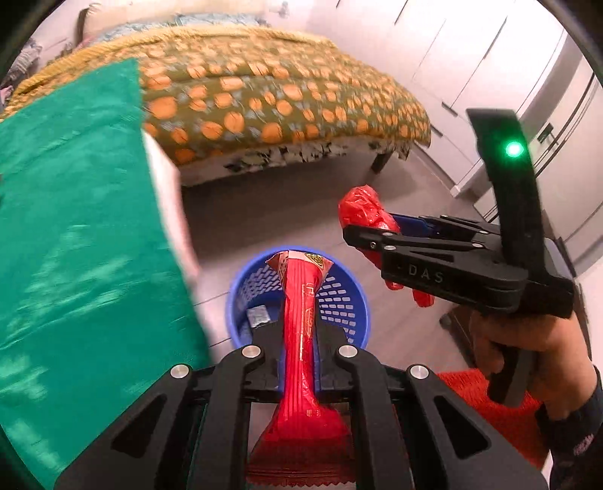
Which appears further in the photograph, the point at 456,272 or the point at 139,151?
the point at 139,151

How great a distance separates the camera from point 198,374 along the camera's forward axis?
0.070m

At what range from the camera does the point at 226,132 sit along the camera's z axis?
0.395 m

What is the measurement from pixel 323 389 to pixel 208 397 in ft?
0.127

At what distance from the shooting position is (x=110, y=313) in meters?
0.098

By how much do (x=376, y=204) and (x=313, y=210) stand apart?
67.5cm

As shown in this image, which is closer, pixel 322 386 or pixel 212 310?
pixel 322 386

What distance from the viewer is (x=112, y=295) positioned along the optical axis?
4.06 inches

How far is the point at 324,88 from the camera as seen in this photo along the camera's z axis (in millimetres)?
502

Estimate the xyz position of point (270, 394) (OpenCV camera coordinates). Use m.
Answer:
(-0.010, 0.046, 0.064)

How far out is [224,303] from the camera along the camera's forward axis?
1.911 ft

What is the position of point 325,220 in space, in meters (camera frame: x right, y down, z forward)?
(0.089, -0.118, 0.839)

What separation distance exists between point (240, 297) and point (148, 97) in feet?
1.417

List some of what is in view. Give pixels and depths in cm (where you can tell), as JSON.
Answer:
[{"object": "blue perforated basket", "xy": [343, 298], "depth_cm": 46.3}, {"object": "orange-dotted cover", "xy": [271, 98], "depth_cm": 42.7}, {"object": "bag", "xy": [360, 207], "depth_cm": 17.9}, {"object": "long red snack wrapper", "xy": [302, 324], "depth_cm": 9.9}, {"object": "red mat", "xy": [486, 407]}, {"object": "green cloth", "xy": [75, 245]}]

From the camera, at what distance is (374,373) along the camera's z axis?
0.214 ft

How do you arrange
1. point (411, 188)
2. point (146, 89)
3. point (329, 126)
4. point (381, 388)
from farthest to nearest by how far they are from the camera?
point (411, 188) > point (329, 126) > point (146, 89) > point (381, 388)

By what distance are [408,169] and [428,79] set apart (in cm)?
77.8

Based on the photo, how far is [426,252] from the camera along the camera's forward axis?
10.9 centimetres
